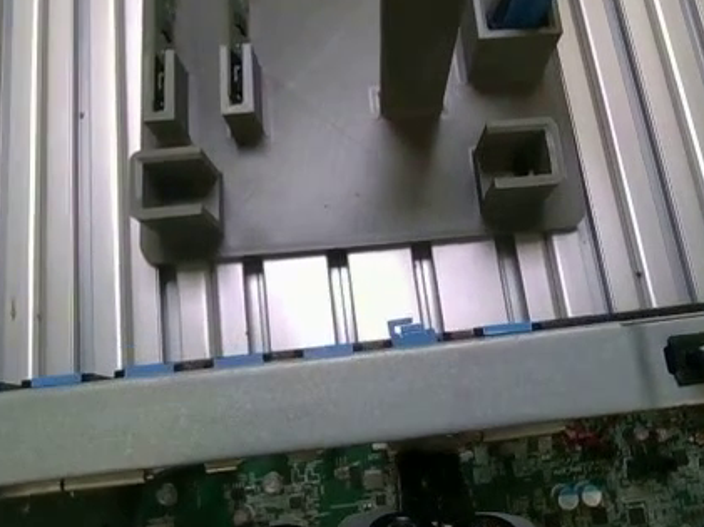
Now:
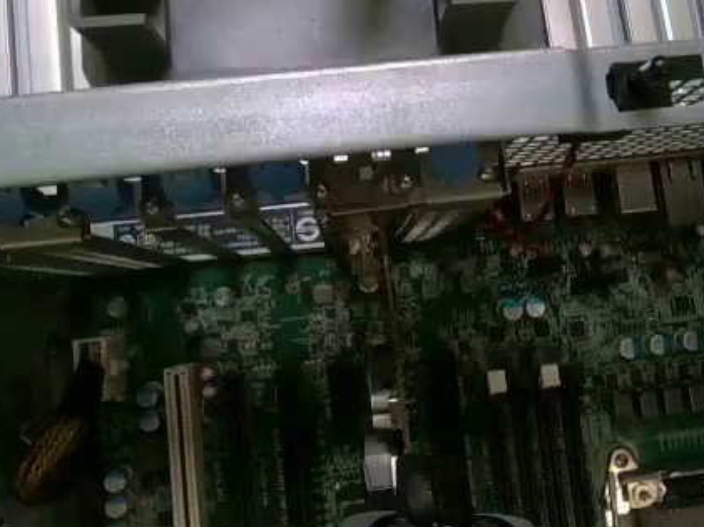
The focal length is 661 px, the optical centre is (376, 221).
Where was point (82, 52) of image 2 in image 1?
[141, 233]
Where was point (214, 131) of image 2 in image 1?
[283, 417]
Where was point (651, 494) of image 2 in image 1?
out of view
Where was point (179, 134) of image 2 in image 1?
[249, 421]
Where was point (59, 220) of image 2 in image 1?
hidden
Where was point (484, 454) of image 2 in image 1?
out of view
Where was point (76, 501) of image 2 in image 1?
out of view
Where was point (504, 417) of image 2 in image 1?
out of view
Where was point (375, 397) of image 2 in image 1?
out of view
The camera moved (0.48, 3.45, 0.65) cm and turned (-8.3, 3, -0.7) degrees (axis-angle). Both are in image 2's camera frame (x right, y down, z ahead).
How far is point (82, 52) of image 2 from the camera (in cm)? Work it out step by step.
In image 1: (141, 233)
Lens distortion: small
Corrected for the turn = (141, 233) rotated by (8.3, -3, 0.7) degrees = (99, 133)
Parallax in y = 133 − 52 = 81 px
Pixels from centre = 133 − 221 = -88 px
Depth = (focal length × move down − pixels from centre × move ahead) ÷ parallax = (661 × 3.45 − (-88) × 0.65) ÷ 81 = (2280.45 − (-57.2)) ÷ 81 = 2337.65 ÷ 81 = 28.9 cm
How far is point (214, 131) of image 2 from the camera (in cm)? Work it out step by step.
In image 1: (283, 417)
Lens distortion: small
Corrected for the turn = (283, 417) rotated by (8.3, -3, 0.7) degrees = (249, 316)
Parallax in y = 316 − 131 = 185 px
Pixels from centre = 316 − 221 = 95 px
Depth = (focal length × move down − pixels from centre × move ahead) ÷ parallax = (661 × 3.45 − 95 × 0.65) ÷ 185 = (2280.45 − 61.75) ÷ 185 = 2218.7 ÷ 185 = 12.0 cm
